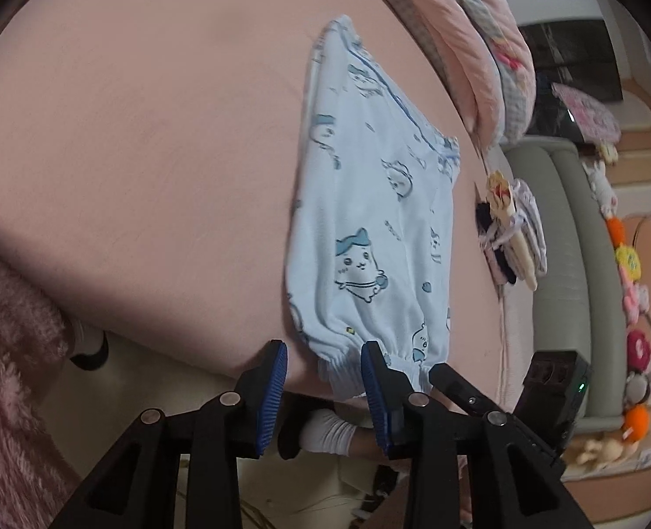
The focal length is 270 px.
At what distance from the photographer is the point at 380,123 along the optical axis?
21.7 cm

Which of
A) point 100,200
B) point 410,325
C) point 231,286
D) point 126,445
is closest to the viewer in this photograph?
point 126,445

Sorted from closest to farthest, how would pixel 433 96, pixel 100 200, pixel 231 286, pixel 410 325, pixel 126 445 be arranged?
pixel 126 445, pixel 100 200, pixel 231 286, pixel 410 325, pixel 433 96

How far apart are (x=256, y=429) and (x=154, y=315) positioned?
0.069 m

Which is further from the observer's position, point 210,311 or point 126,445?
point 210,311

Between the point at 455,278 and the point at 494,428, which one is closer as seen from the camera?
the point at 494,428

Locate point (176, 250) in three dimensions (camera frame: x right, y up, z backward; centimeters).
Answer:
(-6.8, 0.7, -11.0)

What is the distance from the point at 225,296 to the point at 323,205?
75 mm

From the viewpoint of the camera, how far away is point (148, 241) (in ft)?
0.331

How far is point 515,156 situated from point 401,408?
1999 mm

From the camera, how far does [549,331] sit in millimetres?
836

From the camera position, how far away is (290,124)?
6.64 inches

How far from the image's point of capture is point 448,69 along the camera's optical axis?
0.607 meters

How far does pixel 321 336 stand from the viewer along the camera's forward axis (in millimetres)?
140

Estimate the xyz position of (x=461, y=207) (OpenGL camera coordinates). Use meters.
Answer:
(0.261, 0.110, -0.462)

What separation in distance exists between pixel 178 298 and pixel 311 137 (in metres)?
0.128

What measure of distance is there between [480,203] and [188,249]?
0.658 meters

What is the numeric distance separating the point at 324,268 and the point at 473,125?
89.1 cm

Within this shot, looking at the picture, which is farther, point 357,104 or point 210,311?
point 357,104

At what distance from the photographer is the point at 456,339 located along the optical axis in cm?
35.0

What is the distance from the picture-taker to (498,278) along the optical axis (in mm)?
602

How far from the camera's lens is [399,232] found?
20.1 cm

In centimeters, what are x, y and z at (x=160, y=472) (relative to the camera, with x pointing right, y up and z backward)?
(-4.5, -5.5, -4.5)
